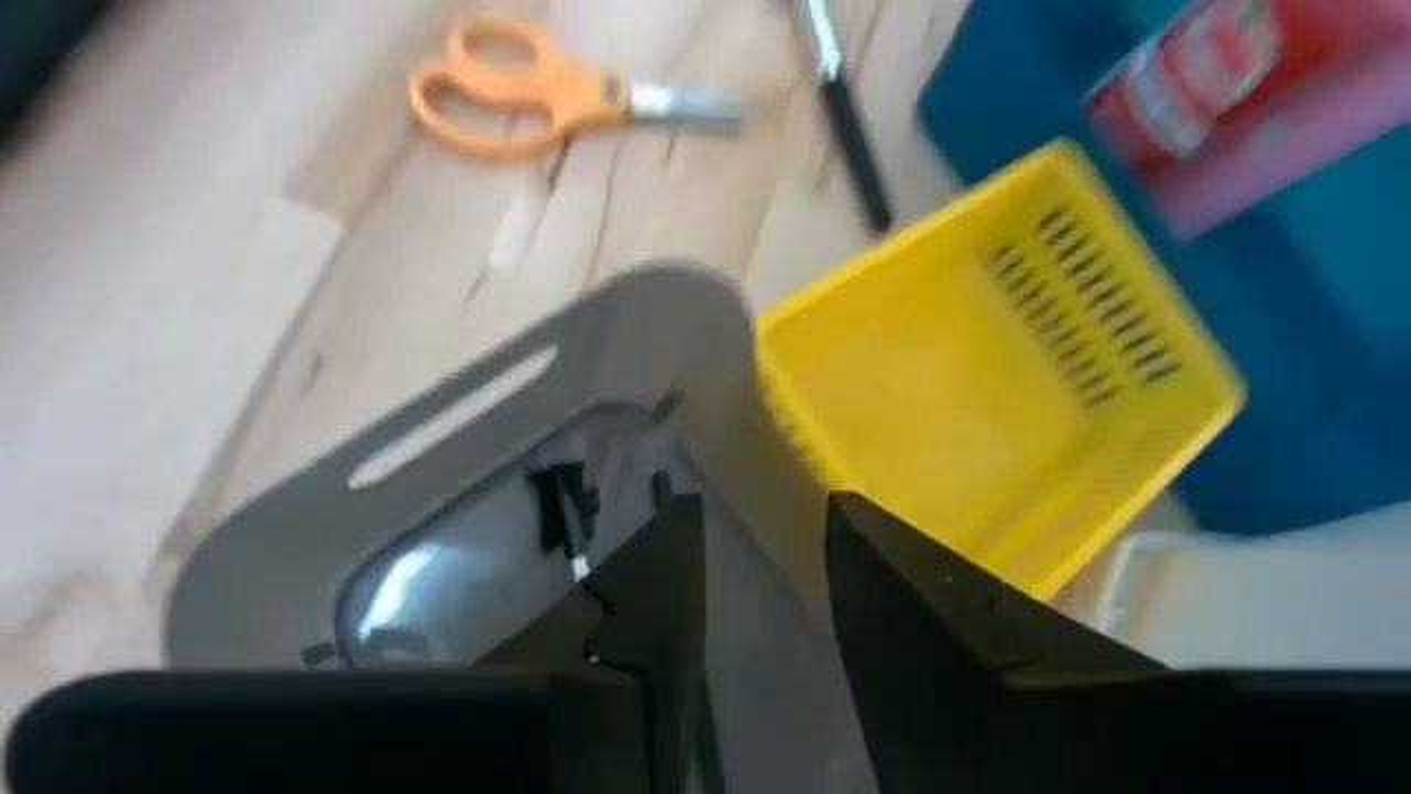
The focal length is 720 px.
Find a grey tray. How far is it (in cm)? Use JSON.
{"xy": [508, 420], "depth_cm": 19.9}
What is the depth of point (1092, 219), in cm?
25.7
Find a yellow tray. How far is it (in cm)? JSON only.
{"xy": [995, 378], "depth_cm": 28.9}
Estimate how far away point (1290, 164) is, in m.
0.270
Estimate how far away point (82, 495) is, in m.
0.195
